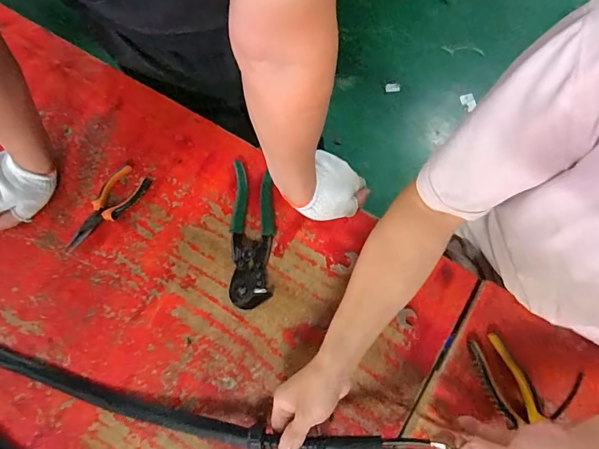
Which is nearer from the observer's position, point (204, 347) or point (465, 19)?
point (204, 347)

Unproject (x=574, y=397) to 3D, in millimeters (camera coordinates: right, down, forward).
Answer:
(366, 231, 554)

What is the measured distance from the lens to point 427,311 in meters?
0.58

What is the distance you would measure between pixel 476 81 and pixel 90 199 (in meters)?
1.53

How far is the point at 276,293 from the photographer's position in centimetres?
57.9

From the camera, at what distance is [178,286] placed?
0.58 metres

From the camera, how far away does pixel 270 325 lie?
0.57 meters

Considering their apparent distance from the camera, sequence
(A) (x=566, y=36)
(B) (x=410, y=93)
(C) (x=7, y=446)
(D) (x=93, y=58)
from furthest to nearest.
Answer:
(B) (x=410, y=93) > (D) (x=93, y=58) > (C) (x=7, y=446) > (A) (x=566, y=36)

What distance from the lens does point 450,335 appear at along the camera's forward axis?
22.57 inches

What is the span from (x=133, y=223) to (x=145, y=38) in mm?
274

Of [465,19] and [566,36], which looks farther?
[465,19]

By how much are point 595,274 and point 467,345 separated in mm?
185

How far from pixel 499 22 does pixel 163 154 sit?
1693mm

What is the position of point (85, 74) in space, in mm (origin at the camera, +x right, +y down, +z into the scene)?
(-369, -259, 659)

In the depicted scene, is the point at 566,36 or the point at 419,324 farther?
the point at 419,324

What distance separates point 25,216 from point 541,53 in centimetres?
67.5

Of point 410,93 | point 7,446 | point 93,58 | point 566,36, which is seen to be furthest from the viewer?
point 410,93

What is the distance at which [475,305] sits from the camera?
578mm

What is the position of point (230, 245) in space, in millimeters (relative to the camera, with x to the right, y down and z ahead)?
(-105, 32, 591)

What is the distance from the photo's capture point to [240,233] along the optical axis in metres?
0.59

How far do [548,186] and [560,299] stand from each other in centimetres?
18.5

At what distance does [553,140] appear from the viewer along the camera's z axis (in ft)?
1.20

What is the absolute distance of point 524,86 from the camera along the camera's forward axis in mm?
369
